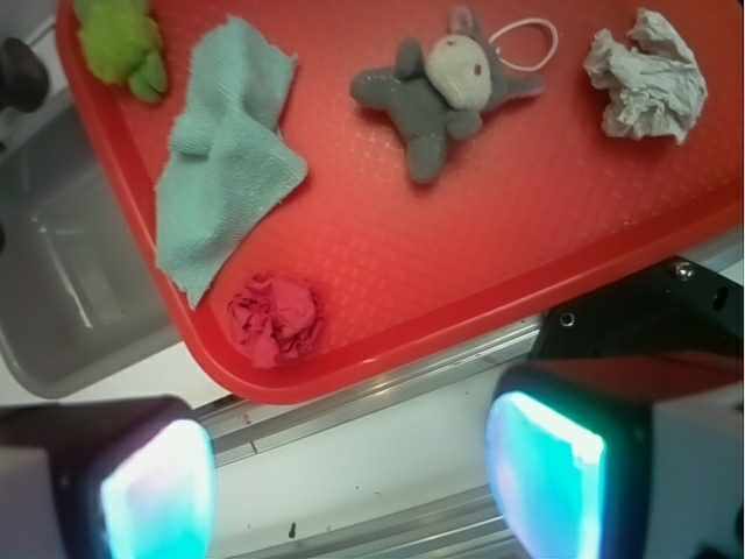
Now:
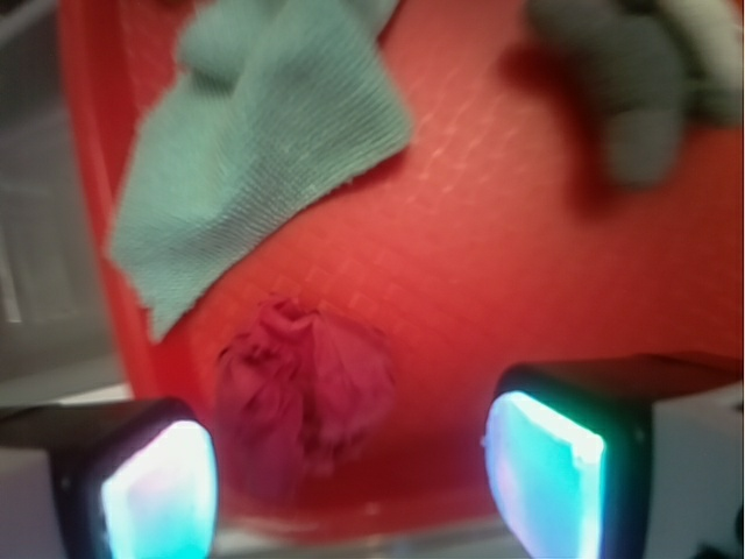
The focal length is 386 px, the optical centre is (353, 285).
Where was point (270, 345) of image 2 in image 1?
[252, 297]
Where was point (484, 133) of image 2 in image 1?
[351, 158]
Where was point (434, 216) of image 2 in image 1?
[333, 210]
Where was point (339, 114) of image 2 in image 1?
[264, 170]
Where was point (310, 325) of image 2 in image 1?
[270, 283]
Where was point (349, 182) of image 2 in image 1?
[280, 202]
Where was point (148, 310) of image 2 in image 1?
[185, 293]
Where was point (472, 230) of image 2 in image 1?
[354, 215]
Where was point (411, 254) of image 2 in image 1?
[324, 235]
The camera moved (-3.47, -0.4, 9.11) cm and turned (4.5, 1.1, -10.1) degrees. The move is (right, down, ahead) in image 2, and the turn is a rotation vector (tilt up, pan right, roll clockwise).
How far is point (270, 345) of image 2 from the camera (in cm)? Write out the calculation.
Same point in image 1: (252, 297)
Lens distortion: small
Without the rotation = (252, 297) rotated by (-4.5, -1.1, 10.1) degrees = (240, 309)
Shift in y = 309 - 345 = -36 px
Pixels from centre = 309 - 285 = 24 px
Depth = (focal length * move down - pixels from centre * move ahead) / shift = (386 * (-0.4) - 24 * 9.11) / (-36) = (-154.4 - 218.64) / (-36) = -373.04 / (-36) = 10.4 cm
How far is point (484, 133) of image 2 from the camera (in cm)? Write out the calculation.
Same point in image 1: (351, 158)
Lens distortion: small
Without the rotation = (351, 158) rotated by (-4.5, -1.1, 10.1) degrees = (363, 192)
Shift in x = 363 - 484 = -121 px
Pixels from centre = 363 - 353 = 10 px
Depth = (focal length * move right - pixels from centre * move ahead) / shift = (386 * (-3.47) - 10 * 9.11) / (-121) = (-1339.42 - 91.1) / (-121) = -1430.52 / (-121) = 11.8 cm
